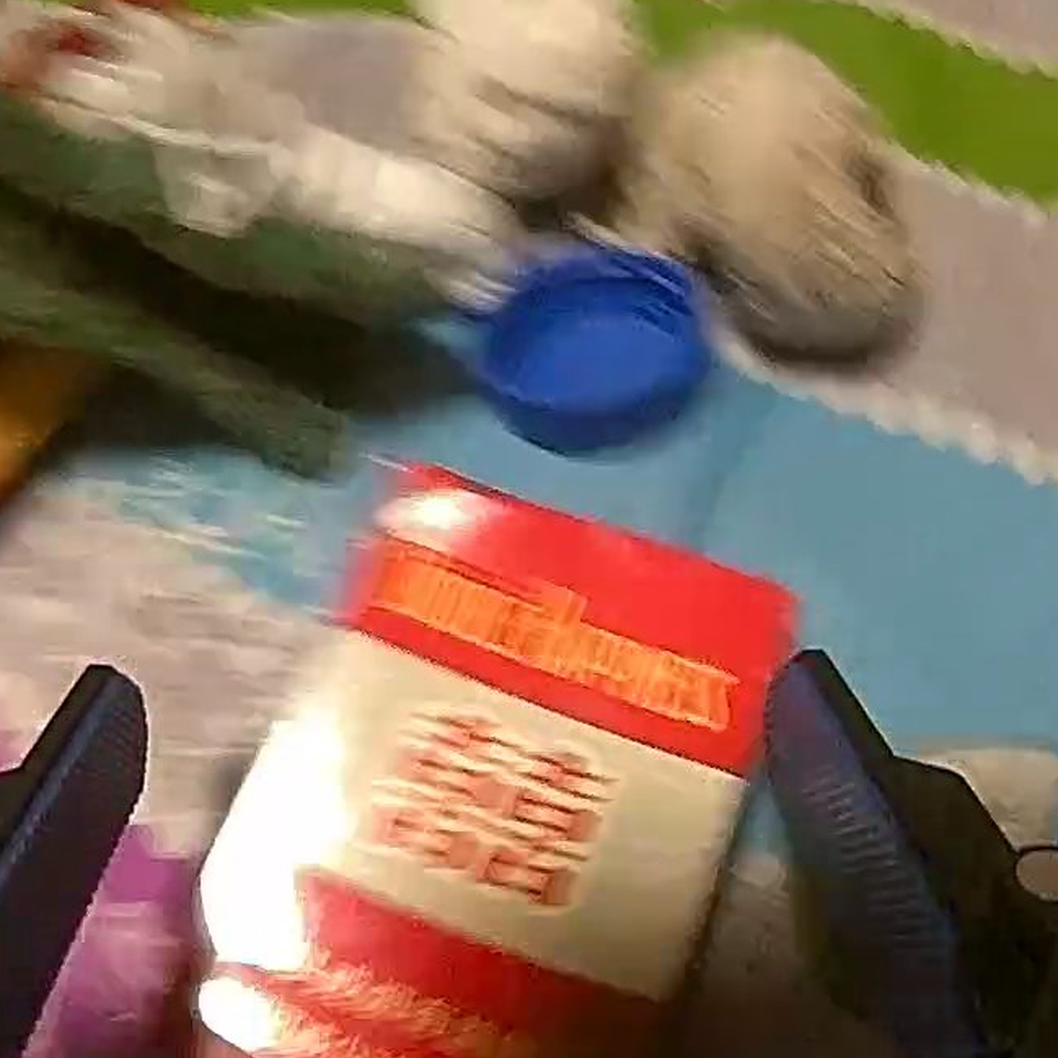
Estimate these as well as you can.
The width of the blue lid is 4 centimeters.
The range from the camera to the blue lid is 16 centimeters.
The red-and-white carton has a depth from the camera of 10 centimeters.
